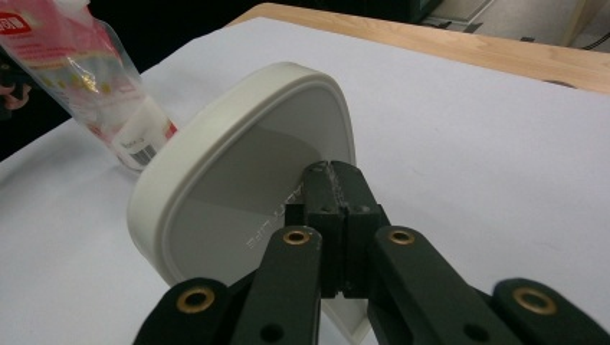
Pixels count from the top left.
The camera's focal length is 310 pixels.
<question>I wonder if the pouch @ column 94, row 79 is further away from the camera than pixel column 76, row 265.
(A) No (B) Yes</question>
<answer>(A) No</answer>
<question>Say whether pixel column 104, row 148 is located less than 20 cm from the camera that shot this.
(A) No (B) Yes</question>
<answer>(A) No</answer>
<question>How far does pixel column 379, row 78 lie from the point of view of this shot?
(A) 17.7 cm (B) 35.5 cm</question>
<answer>(B) 35.5 cm</answer>
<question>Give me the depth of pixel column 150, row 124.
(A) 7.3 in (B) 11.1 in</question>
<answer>(B) 11.1 in</answer>
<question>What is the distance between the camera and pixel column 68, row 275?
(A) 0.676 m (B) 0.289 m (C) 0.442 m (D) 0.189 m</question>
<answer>(B) 0.289 m</answer>
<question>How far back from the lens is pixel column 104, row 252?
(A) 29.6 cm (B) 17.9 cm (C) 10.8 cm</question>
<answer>(A) 29.6 cm</answer>
